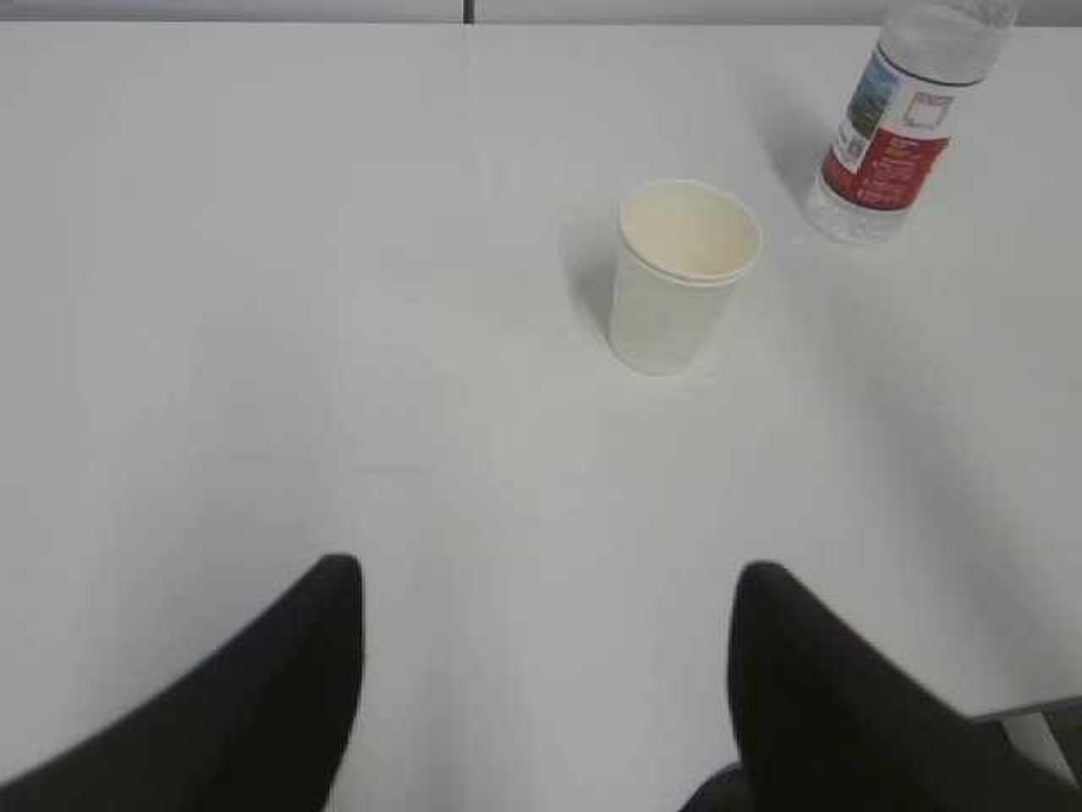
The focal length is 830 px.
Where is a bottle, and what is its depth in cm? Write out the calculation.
Location: (937, 49)
Edge pixels: (860, 86), (950, 131)
Span in the image = sqrt((950 - 860)**2 + (131 - 86)**2) = 101 px
Physical span ~ 5.7 cm
Distance from the camera = focal length * physical span / span in the image = 830 * 5.7 / 101 = 46.8 cm
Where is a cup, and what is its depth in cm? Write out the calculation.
Location: (688, 237)
Edge pixels: (615, 351), (716, 188)
Span in the image = sqrt((716 - 615)**2 + (351 - 188)**2) = 192 px
Physical span ~ 9.9 cm
Distance from the camera = focal length * physical span / span in the image = 830 * 9.9 / 192 = 42.8 cm
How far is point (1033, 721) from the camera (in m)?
0.353
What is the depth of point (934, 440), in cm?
44.3
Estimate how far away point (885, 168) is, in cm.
49.5
